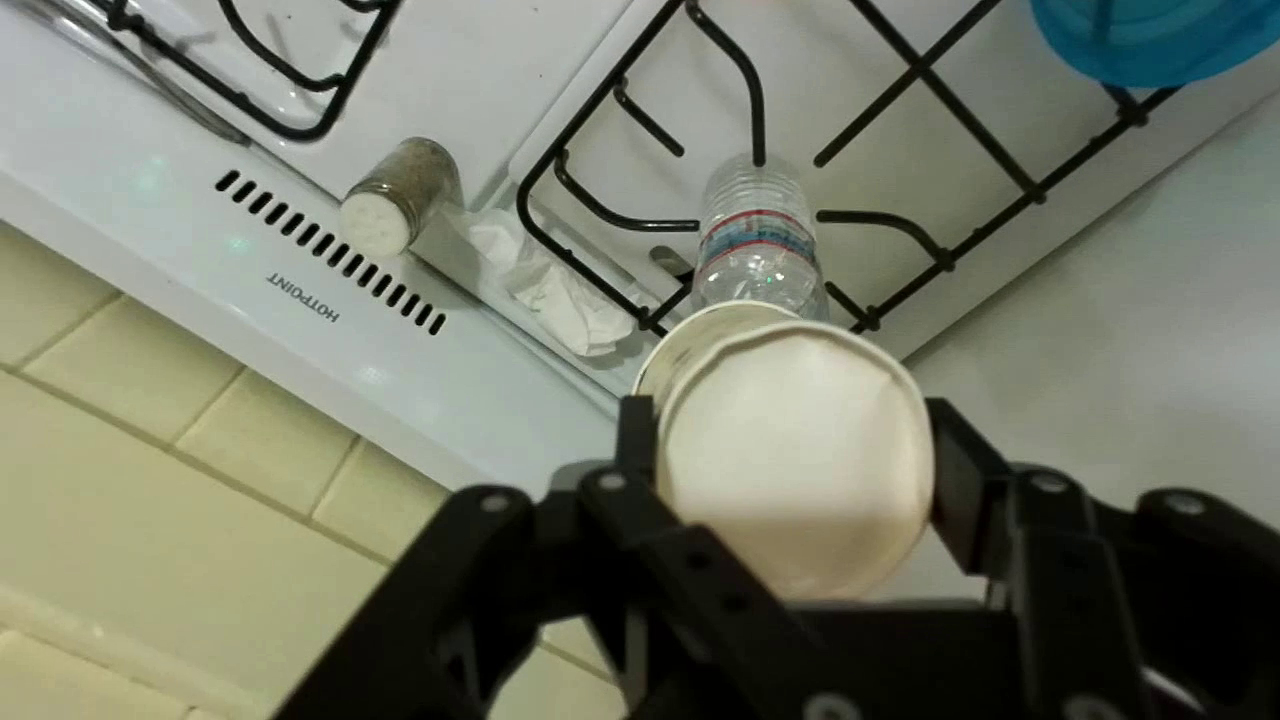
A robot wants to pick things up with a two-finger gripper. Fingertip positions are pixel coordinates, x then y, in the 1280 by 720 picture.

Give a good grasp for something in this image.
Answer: [[351, 162], [438, 243]]

